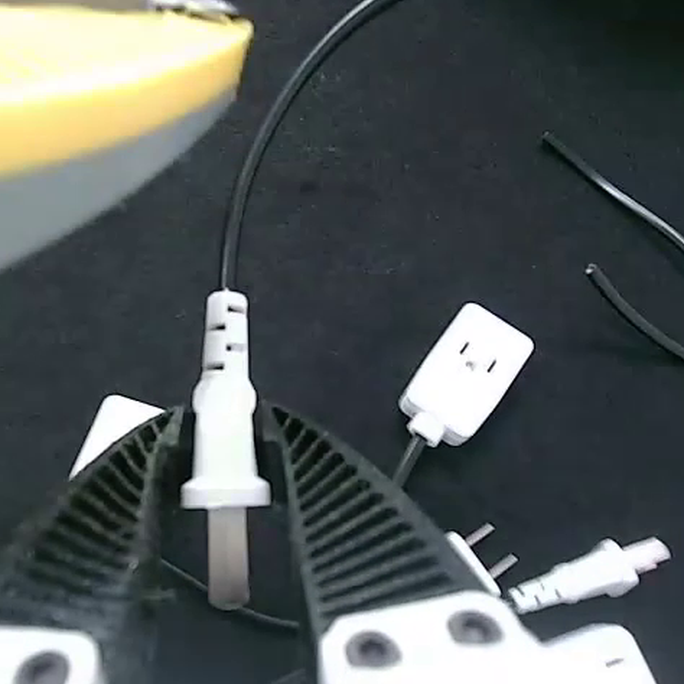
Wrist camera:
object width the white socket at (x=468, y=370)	0.03 meters
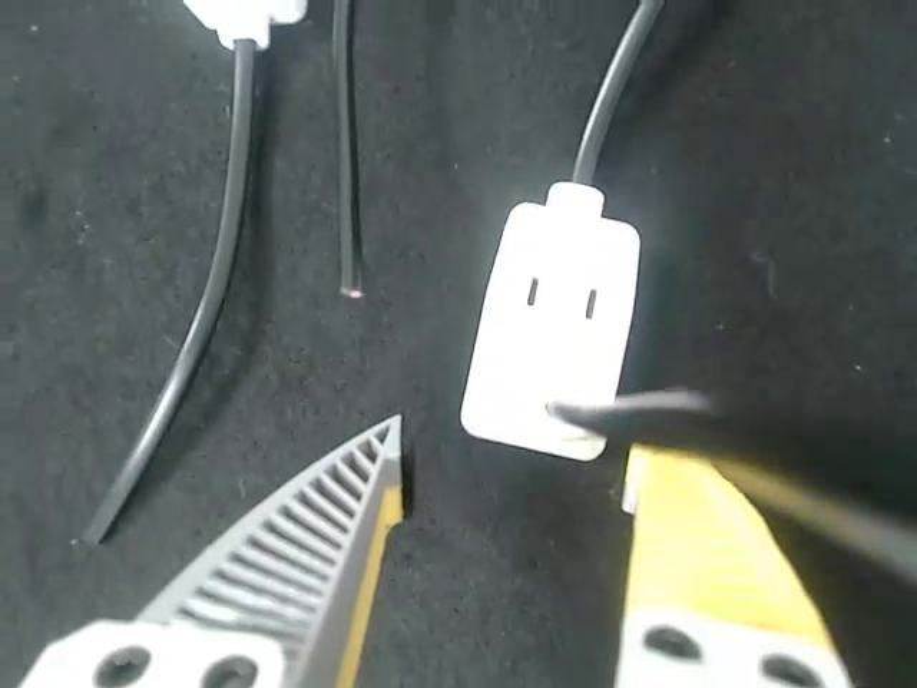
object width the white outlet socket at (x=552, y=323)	0.03 meters
